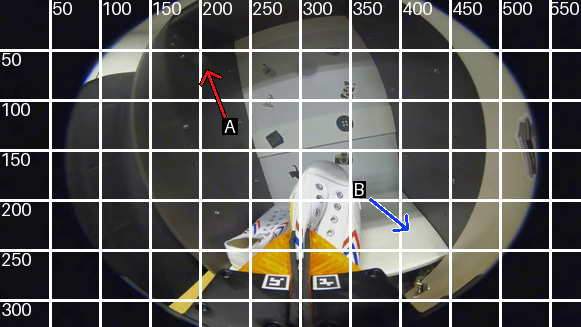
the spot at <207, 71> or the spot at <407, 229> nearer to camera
The spot at <407, 229> is closer.
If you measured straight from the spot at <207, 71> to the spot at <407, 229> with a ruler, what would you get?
Looks like 19.4 inches.
